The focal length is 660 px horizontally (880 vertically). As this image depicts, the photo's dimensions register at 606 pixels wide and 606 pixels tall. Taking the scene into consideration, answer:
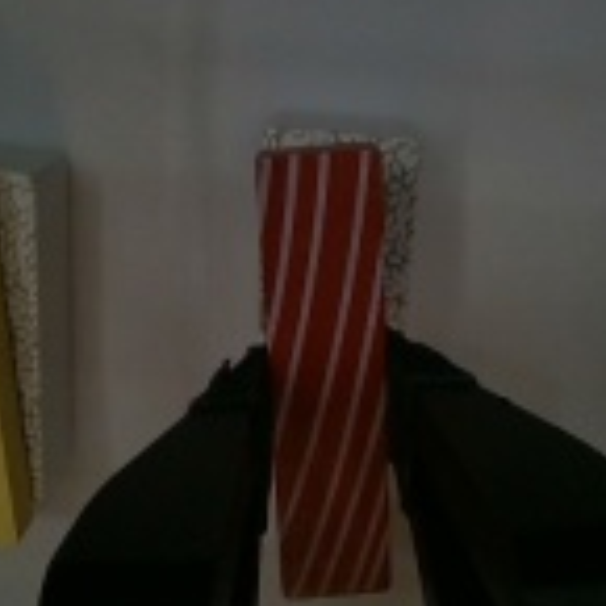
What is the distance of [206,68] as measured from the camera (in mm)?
172

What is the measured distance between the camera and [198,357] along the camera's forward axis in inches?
7.58

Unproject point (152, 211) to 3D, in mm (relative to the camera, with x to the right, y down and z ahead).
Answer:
(-42, -19, 183)

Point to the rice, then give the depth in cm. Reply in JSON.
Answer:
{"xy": [403, 198], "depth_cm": 16.8}

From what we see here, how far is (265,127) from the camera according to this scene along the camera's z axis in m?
0.174

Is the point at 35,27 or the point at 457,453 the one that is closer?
the point at 457,453

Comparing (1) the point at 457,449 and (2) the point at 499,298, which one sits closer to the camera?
(1) the point at 457,449

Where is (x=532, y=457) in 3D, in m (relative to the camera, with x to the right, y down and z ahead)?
(0.031, 0.016, 0.089)

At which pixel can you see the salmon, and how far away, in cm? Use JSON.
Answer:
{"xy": [328, 348], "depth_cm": 12.9}

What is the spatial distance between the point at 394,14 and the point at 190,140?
59 mm

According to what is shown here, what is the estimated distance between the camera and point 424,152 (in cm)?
17.2

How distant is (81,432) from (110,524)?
0.129m

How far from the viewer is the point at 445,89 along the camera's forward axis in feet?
0.550

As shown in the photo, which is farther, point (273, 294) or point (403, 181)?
point (403, 181)

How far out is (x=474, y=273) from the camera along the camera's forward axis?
178 millimetres

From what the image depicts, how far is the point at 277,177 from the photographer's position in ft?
0.409

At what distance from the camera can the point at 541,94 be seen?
165 mm

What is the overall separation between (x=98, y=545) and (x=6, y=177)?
0.105m

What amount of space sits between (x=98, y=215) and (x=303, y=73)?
0.065 m
